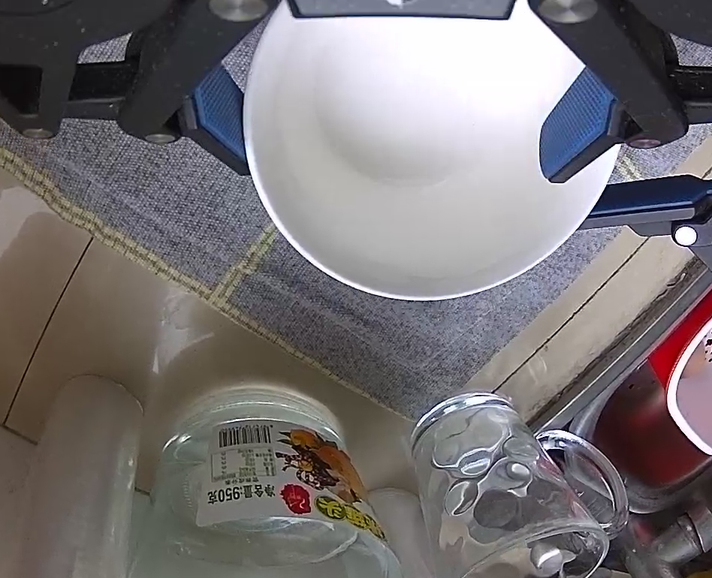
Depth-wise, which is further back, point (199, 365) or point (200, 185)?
point (199, 365)
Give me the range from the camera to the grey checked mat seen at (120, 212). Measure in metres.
0.195 metres
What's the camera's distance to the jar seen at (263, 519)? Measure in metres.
0.186 metres
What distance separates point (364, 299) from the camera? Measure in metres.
0.235 metres
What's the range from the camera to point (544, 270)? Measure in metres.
0.242 metres
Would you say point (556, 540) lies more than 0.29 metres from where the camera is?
no
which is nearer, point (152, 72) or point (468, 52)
point (152, 72)
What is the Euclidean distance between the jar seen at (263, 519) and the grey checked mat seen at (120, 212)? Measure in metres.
0.123 metres
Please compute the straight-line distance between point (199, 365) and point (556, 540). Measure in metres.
0.179 metres
